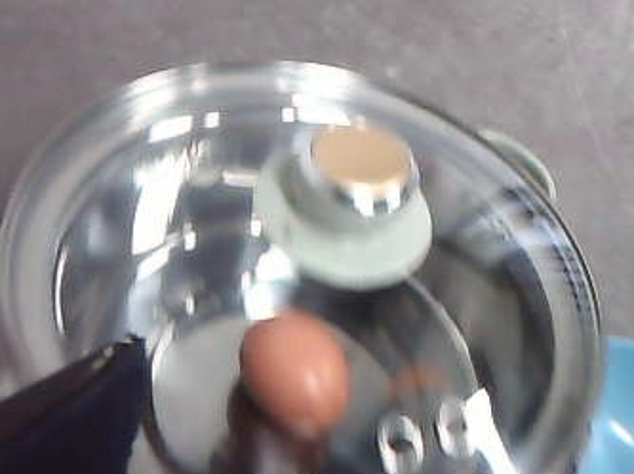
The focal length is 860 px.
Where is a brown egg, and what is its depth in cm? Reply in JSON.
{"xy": [294, 362], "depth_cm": 37.7}
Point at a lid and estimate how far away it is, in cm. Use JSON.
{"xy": [212, 202], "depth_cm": 41.6}
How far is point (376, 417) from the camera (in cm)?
43.5
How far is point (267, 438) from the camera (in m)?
0.404
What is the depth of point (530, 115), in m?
0.705
